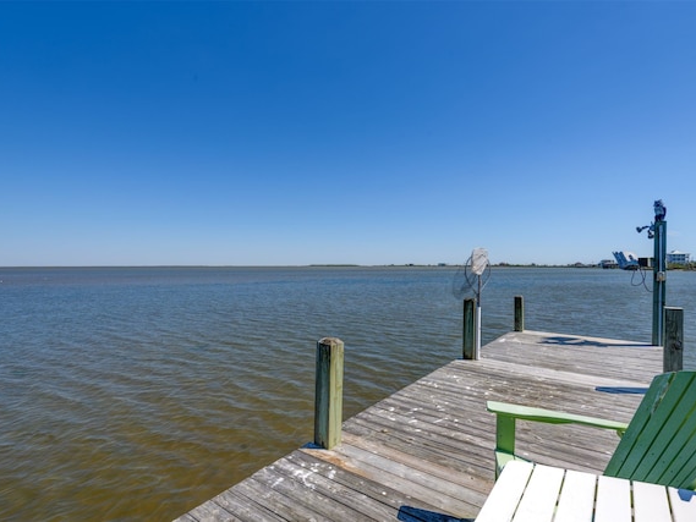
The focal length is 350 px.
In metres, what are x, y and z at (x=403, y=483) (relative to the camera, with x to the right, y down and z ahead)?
(0.44, 1.81, 2.80)

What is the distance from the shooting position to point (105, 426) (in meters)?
5.47

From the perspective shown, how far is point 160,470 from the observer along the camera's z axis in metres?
4.31

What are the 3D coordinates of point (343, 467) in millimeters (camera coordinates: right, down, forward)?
(-44, 1810, 3018)

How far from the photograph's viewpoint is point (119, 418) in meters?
5.72

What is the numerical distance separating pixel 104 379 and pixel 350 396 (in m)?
5.44

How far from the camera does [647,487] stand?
1.72 meters

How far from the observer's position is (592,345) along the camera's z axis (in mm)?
7805

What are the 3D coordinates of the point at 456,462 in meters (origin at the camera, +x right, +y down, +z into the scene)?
(0.98, 1.83, 3.12)

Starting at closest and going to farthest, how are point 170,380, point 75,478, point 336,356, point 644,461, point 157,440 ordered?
point 644,461, point 336,356, point 75,478, point 157,440, point 170,380

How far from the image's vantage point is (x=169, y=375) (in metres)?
7.66

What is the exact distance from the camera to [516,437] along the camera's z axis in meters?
3.61

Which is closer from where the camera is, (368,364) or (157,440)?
(157,440)

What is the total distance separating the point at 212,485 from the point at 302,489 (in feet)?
6.42

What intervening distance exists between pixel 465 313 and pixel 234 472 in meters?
4.33

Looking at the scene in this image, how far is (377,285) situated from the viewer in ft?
123

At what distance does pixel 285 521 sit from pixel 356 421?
64.4 inches

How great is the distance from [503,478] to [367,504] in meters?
1.23

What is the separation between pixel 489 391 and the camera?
4.91m

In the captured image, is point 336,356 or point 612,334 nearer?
point 336,356

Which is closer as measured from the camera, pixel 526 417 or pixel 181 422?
pixel 526 417

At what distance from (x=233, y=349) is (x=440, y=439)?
7.59 meters

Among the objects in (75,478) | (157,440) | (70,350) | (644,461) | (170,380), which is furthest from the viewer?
(70,350)
